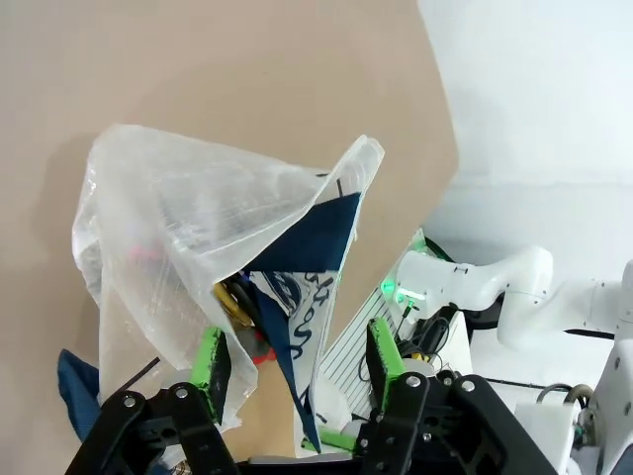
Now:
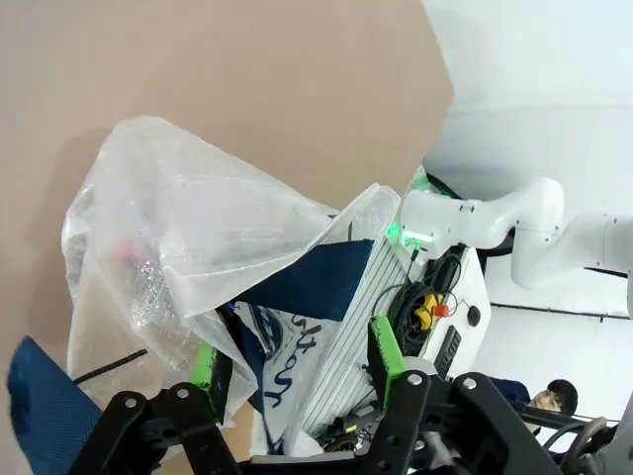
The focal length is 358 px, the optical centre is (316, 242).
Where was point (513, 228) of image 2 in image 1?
[503, 292]
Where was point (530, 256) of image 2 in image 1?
[518, 317]
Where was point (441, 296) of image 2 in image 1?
[427, 357]
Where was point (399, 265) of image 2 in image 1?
[390, 321]
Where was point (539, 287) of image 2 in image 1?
[525, 349]
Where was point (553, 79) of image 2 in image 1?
[552, 156]
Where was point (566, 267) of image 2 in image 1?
[552, 330]
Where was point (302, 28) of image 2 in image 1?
[334, 79]
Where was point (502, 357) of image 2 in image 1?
hidden
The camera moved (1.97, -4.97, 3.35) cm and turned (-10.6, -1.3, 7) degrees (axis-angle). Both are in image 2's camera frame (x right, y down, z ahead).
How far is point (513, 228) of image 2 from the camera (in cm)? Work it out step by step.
Match in image 1: (503, 292)
Lens distortion: too large to triangulate
Estimated depth ≈ 79.8 cm
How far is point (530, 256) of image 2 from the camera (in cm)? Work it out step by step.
Match in image 1: (518, 317)
Lens distortion: too large to triangulate
Estimated depth ≈ 72.8 cm
